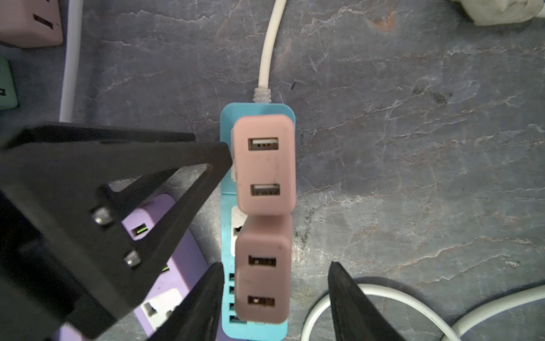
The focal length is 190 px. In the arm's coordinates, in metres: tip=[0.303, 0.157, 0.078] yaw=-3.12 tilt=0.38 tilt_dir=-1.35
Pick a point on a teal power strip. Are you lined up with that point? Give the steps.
Teal power strip: pixel (239, 329)
Spot straight below the gripper: (273, 273)
Offset right in the picture ≈ -0.027 m
Offset up in the picture ≈ -0.067 m
Picture right, in the arm's axes = (cos(yaw), sin(yaw)) = (cos(-3.12), sin(-3.12)) = (-1.000, -0.022)
Picture up, in the arm's axes = (-sin(yaw), cos(yaw)) = (0.022, -1.000)
Move = offset right × picture right + offset up × picture up = -0.027 × (-1.000, -0.022) + (-0.067) × (0.022, -1.000) = (0.026, 0.068) m
New position = tip + move = (0.303, 0.157) + (0.026, 0.068) = (0.329, 0.225) m
Distance to move = √(0.026² + 0.068²) = 0.073 m
Lined up (within 0.02 m)? 0.073 ≥ 0.02, so no
